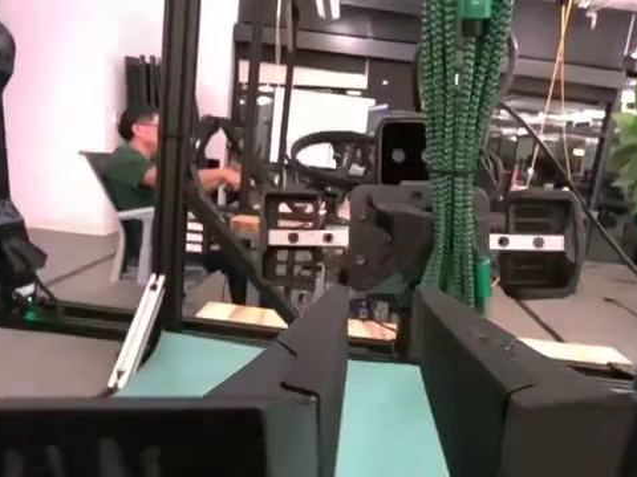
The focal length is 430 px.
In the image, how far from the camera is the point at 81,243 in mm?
3724

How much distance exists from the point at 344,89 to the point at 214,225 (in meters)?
3.998

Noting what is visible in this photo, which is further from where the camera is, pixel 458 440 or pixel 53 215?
pixel 53 215

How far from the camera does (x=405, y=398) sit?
0.520m

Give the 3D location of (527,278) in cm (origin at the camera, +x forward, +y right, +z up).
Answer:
(24.7, 12.4, -2.4)

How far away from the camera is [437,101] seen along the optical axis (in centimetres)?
15.1

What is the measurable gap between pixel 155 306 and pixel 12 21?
12.967ft

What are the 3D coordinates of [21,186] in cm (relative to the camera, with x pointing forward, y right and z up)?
(370.1, -243.1, 43.3)

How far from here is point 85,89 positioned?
349.6 centimetres

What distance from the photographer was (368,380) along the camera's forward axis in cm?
55.3

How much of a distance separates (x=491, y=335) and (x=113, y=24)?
13.309 ft

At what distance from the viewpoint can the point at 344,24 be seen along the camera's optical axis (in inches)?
163.23

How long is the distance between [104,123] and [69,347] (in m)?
3.423

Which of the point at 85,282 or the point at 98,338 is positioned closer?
the point at 98,338

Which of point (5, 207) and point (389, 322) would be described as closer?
point (5, 207)

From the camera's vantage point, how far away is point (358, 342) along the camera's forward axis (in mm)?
645

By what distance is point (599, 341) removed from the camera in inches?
109.90

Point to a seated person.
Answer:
(146, 164)
